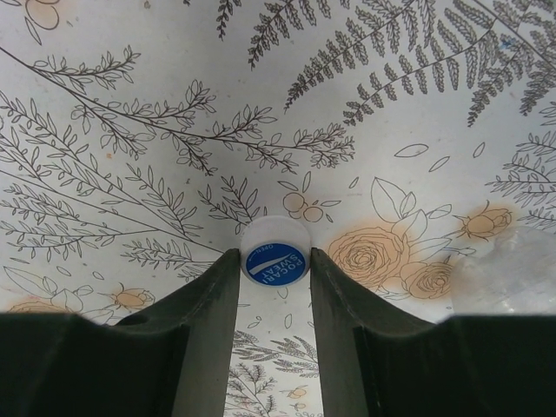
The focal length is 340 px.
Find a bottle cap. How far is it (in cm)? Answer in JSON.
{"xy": [274, 247], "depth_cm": 13.4}
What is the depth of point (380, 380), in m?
0.056
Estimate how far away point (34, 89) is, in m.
0.112
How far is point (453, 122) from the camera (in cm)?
12.3
